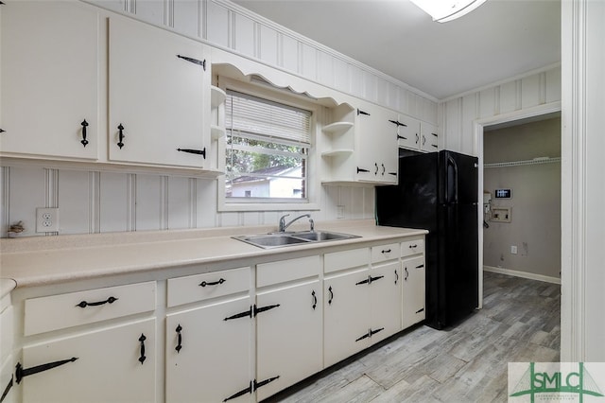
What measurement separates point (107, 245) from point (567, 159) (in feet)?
7.45

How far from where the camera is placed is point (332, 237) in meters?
2.22

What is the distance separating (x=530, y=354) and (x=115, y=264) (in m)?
2.89

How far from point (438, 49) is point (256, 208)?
2138 millimetres

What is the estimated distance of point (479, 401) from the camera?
155 centimetres

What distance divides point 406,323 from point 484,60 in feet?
8.40

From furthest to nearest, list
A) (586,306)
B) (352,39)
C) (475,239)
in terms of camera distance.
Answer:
1. (475,239)
2. (352,39)
3. (586,306)

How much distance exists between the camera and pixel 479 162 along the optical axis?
9.86 ft

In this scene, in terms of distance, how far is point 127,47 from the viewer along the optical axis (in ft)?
4.26

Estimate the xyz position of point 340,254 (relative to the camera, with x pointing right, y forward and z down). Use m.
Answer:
(0.26, 1.80, 0.36)

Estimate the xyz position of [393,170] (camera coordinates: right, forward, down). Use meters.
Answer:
(0.93, 2.65, -0.31)

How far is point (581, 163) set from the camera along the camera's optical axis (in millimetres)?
1035

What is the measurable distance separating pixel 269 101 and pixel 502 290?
3.74 meters

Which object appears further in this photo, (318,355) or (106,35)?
(318,355)

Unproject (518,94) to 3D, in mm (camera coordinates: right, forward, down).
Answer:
(2327, 2799, -1156)

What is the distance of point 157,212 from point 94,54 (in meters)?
0.87

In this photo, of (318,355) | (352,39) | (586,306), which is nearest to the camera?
(586,306)

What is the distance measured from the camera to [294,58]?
2.13m

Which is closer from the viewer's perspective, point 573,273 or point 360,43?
point 573,273

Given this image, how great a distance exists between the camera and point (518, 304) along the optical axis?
2988mm

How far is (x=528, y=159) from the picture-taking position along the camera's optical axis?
3918 mm

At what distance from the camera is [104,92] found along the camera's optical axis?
4.14 ft
